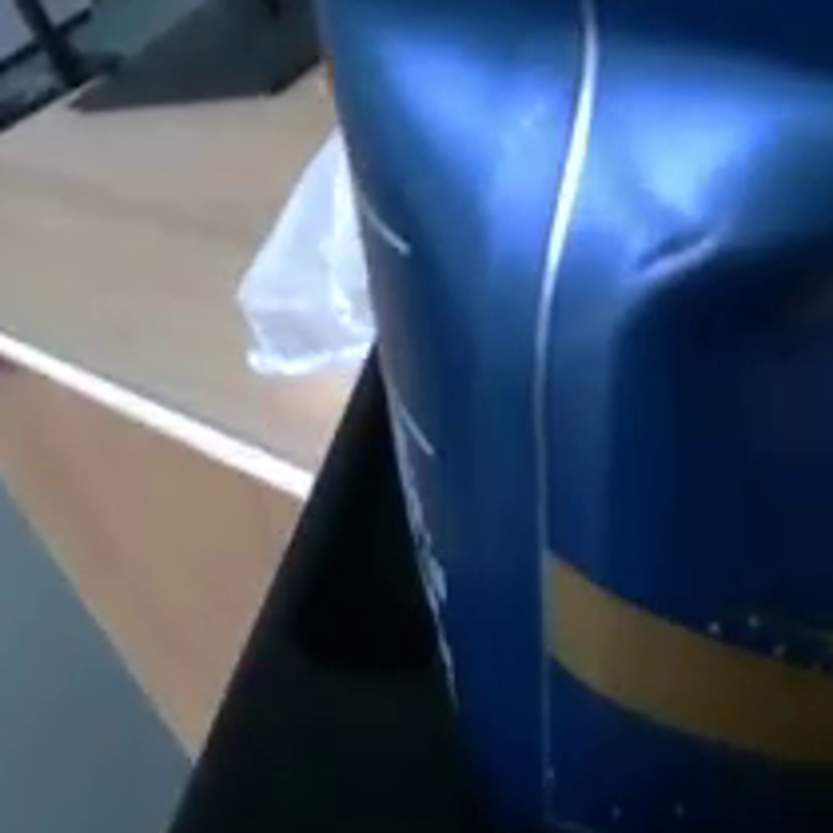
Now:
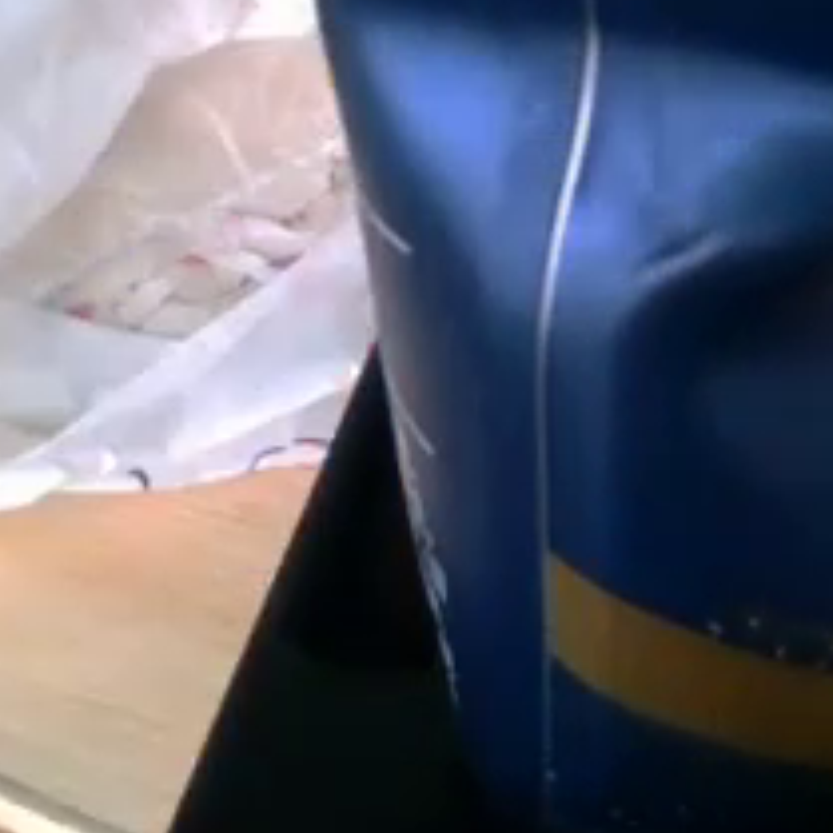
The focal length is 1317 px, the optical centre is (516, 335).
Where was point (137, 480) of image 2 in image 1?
hidden
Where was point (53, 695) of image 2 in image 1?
hidden
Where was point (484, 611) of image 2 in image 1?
on the gripper
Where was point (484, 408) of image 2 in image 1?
on the gripper
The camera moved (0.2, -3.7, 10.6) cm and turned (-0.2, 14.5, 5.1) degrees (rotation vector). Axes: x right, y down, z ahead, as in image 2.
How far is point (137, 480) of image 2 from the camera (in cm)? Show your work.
Same point in image 1: hidden, so can't triangulate
Depth by eye ~ 35.6 cm
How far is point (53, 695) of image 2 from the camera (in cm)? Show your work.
Same point in image 1: hidden, so can't triangulate
Depth by eye ~ 34.1 cm
